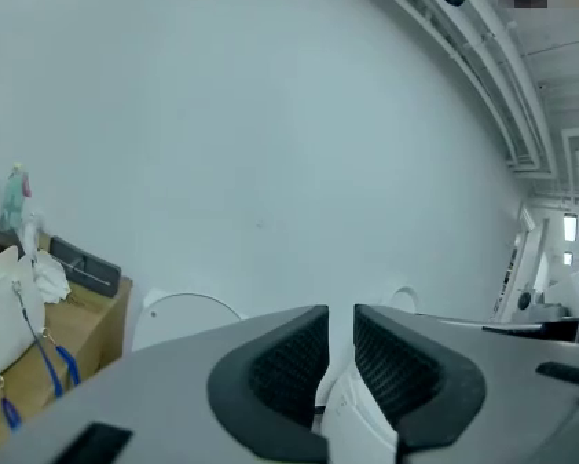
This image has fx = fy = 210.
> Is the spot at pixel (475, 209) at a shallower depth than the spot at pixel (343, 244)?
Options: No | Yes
No
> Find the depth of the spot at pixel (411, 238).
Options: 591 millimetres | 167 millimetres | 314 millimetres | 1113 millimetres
1113 millimetres
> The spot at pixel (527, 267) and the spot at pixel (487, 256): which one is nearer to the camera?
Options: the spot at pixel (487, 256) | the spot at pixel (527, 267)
the spot at pixel (487, 256)
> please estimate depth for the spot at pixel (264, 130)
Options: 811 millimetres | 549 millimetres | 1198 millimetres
811 millimetres
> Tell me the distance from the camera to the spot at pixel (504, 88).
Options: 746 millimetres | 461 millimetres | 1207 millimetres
746 millimetres
